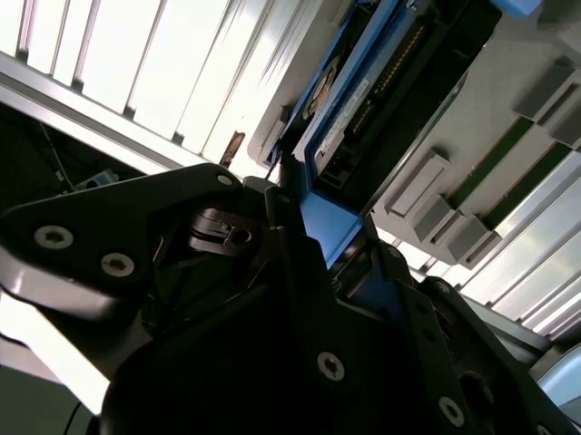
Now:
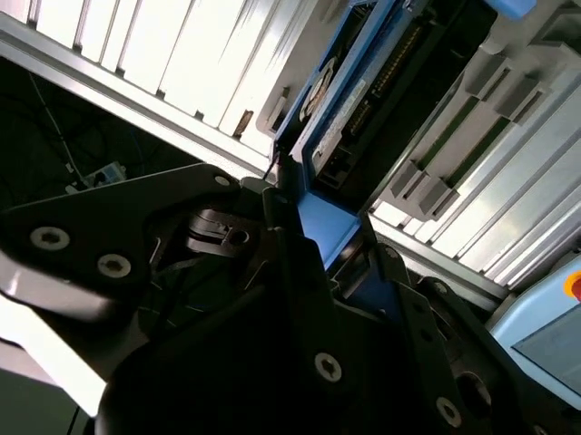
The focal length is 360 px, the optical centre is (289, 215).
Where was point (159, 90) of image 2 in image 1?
[127, 107]
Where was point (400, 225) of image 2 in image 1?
[424, 267]
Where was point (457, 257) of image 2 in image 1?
[491, 304]
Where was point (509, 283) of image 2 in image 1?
[551, 332]
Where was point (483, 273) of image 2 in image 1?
[520, 321]
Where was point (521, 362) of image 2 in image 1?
hidden
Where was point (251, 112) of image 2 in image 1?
[243, 135]
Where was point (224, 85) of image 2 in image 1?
[208, 103]
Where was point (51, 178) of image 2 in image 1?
[41, 186]
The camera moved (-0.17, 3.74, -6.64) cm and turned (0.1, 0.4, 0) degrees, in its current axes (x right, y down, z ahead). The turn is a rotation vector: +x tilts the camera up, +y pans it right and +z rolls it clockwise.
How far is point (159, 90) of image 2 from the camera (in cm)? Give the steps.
Same point in image 1: (127, 107)
Lens distortion: small
Without the rotation = (127, 107) rotated by (-0.1, -0.4, 0) degrees = (124, 107)
Shift in x = 124 - 159 = -35 px
Pixels from centre = 124 - 289 = -165 px
Depth = (focal length * move right - pixels from centre * move ahead) / shift = (360 * (-0.17) - (-165) * (-6.64)) / (-35) = (-61.2 - 1095.6) / (-35) = -1156.8 / (-35) = 33.1 cm
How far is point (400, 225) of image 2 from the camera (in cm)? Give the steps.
Same point in image 1: (424, 267)
Lens distortion: small
Without the rotation = (424, 267) rotated by (-0.1, -0.4, 0) degrees = (421, 268)
Shift in y = 268 - 225 = 43 px
Pixels from centre = 268 - 215 = 53 px
Depth = (focal length * move down - pixels from centre * move ahead) / shift = (360 * 3.74 - 53 * (-6.64)) / 43 = (1346.4 - (-351.92)) / 43 = 1698.32 / 43 = 39.5 cm
